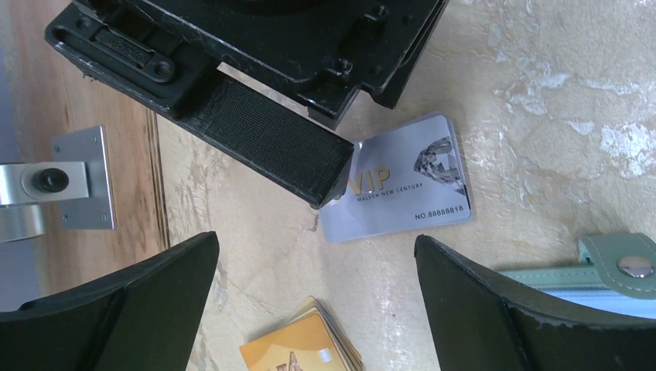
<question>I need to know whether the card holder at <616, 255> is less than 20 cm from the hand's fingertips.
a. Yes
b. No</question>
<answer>a</answer>
